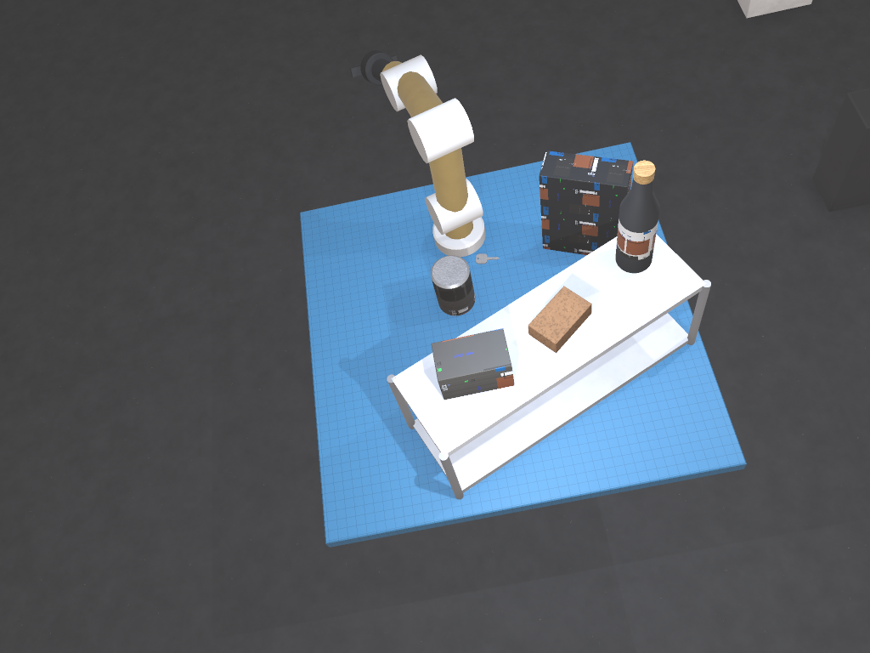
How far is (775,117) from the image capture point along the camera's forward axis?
2542 mm

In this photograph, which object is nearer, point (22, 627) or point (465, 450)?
point (465, 450)

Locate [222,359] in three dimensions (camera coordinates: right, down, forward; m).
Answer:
(-0.636, 0.098, 2.409)

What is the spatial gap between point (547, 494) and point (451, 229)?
54.0cm

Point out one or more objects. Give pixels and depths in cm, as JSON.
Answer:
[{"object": "bottle", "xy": [638, 221], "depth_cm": 121.8}]

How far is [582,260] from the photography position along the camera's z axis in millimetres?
1366

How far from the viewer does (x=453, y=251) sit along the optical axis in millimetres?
1629

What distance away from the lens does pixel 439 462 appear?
142.7cm

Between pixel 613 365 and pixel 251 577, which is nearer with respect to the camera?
pixel 613 365

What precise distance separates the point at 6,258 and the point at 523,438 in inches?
83.30

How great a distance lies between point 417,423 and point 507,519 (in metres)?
0.695

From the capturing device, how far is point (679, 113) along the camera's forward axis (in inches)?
102.62

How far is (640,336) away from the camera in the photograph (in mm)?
1489

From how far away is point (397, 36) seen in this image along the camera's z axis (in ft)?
9.763

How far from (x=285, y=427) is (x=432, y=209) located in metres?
0.962

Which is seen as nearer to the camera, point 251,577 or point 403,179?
point 251,577

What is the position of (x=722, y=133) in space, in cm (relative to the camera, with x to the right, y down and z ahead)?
(90.8, -61.0, 254.3)

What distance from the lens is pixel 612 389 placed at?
56.93 inches
